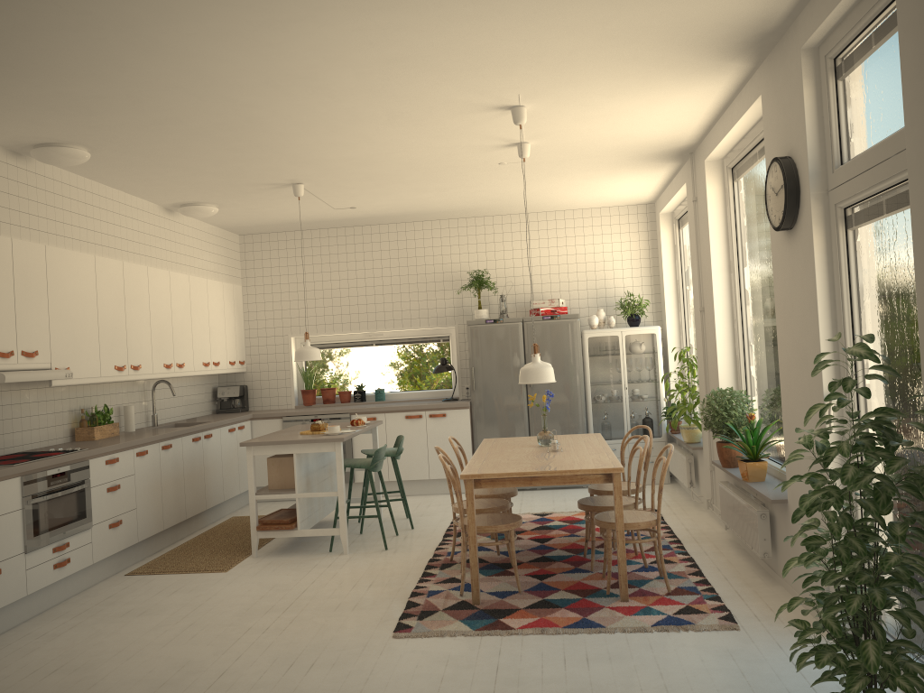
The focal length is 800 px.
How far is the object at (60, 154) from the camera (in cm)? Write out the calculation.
Edges: (30, 152), (89, 158)
Real size ≈ 38.9 cm
Apparent size = √((89 − 30)² + (158 − 152)²) = 59 px
Distance from the camera = focal length × real size ÷ apparent size = 800 × 38.9 ÷ 59 = 527.5 cm
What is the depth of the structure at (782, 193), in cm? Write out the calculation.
Edges: (782, 156), (782, 230)
Real size ≈ 37.2 cm
Apparent size = 230 − 156 = 74 px
Distance from the camera = focal length × real size ÷ apparent size = 800 × 37.2 ÷ 74 = 402.2 cm
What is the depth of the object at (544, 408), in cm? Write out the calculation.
Edges: (546, 391), (546, 446)
Real size ≈ 37.9 cm
Apparent size = 446 − 391 = 55 px
Distance from the camera = focal length × real size ÷ apparent size = 800 × 37.9 ÷ 55 = 551.3 cm
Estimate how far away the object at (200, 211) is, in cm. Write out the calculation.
Edges: (177, 208), (218, 211)
Real size ≈ 36.9 cm
Apparent size = √((218 − 177)² + (211 − 208)²) = 41 px
Distance from the camera = focal length × real size ÷ apparent size = 800 × 36.9 ÷ 41 = 720.0 cm
